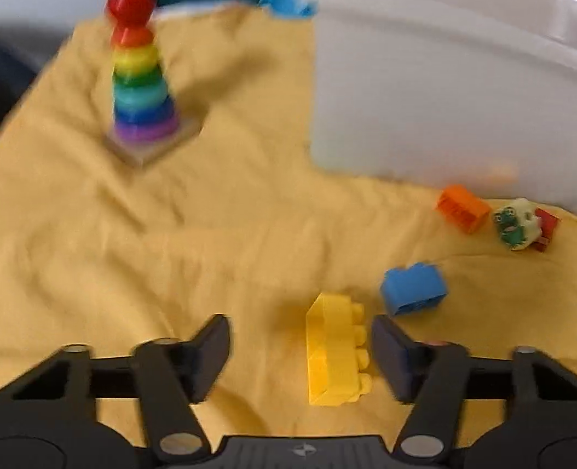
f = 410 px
distance camera to the orange brick at pixel (462, 207) (centimeters):
24.3
3D dist pixel (34, 313) to the tall white bin at pixel (438, 88) (centimeters):
25.4
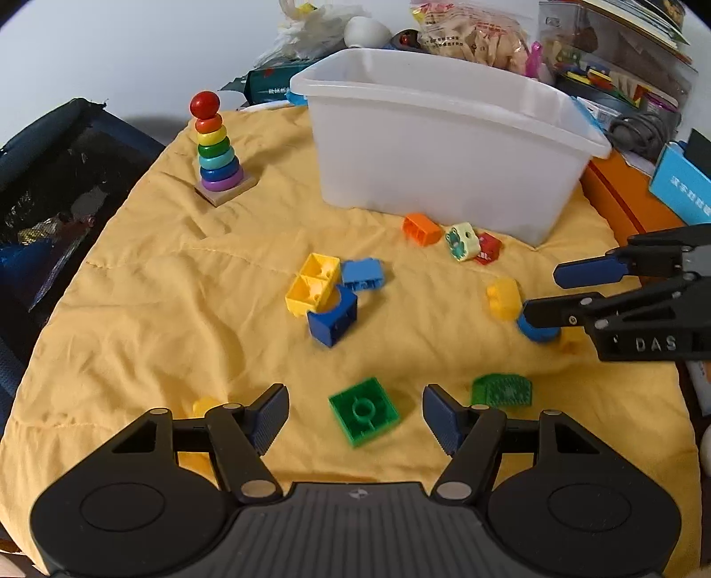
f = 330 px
distance camera to pixel (288, 194) (centimeters):
33.0
3D dist the green square block at pixel (363, 417) to the yellow cloth at pixel (177, 311) (centimeters):
16.5
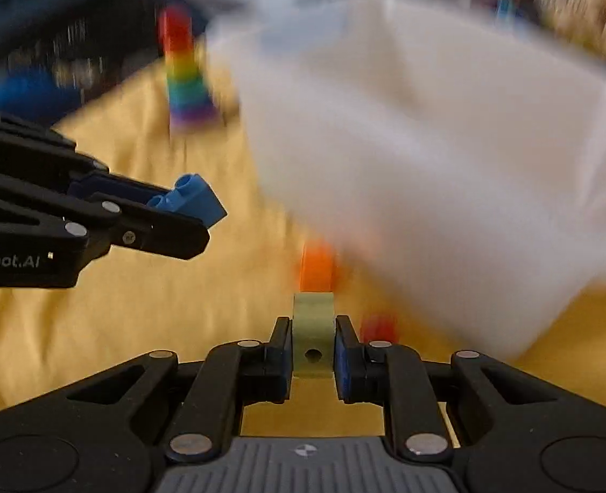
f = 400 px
distance camera to pixel (516, 83) (centimeters):
23.9
3D dist the orange block at pixel (317, 267) to the big white bin at pixel (451, 173) (centimeters):
13.6
